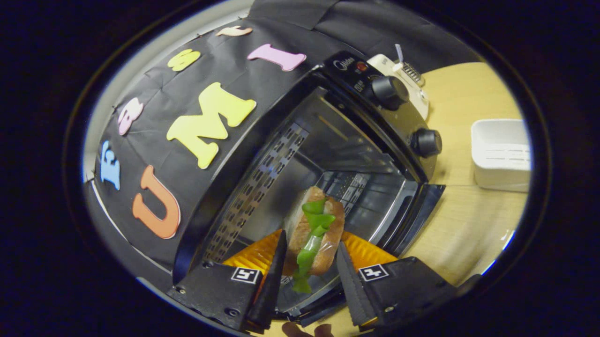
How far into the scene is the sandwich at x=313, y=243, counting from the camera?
99 mm
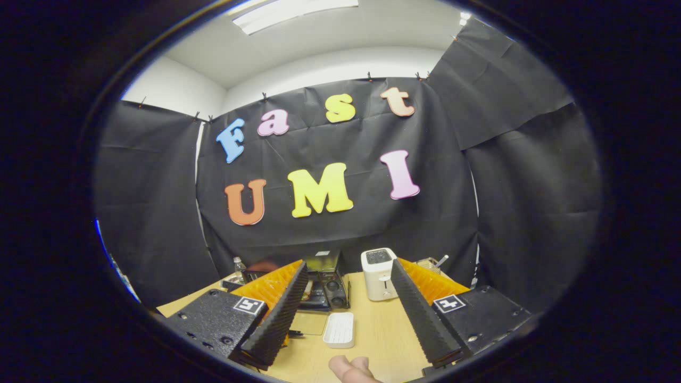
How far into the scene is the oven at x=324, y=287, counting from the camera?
462 mm
